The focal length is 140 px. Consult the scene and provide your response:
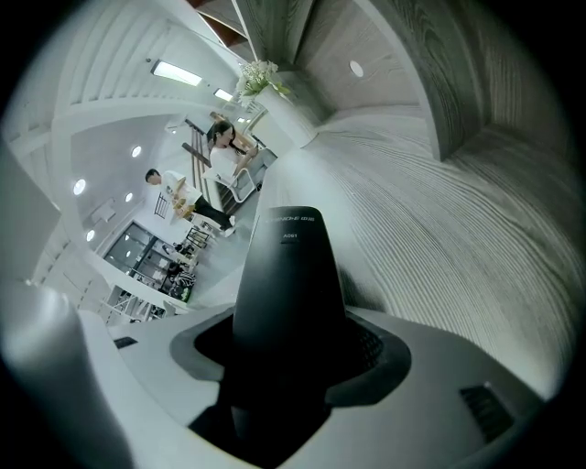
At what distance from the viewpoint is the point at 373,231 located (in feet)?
0.386

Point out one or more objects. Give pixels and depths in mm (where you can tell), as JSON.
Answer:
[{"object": "table", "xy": [458, 229]}, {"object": "telephone", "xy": [287, 274], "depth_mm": 86}]

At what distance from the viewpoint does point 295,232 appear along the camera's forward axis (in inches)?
4.05

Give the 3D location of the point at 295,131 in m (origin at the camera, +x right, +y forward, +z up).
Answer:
(0.013, 0.409, 0.363)

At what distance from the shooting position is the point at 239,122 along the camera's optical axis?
4149 millimetres

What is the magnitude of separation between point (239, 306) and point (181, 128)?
6.416 meters

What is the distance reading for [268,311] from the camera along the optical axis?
0.071 m

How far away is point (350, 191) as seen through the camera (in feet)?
0.546

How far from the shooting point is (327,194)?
199 millimetres

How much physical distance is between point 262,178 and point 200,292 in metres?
2.217

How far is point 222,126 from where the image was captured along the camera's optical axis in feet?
3.312

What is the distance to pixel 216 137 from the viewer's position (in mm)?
1059

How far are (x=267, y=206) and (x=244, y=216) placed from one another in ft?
7.042

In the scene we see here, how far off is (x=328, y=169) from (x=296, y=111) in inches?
12.73

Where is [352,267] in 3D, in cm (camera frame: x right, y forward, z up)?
(5.4, 11.5, -2.7)

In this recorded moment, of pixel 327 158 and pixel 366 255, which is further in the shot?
pixel 327 158

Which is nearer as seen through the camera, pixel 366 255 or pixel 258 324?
pixel 258 324

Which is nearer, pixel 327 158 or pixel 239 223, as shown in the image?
pixel 327 158
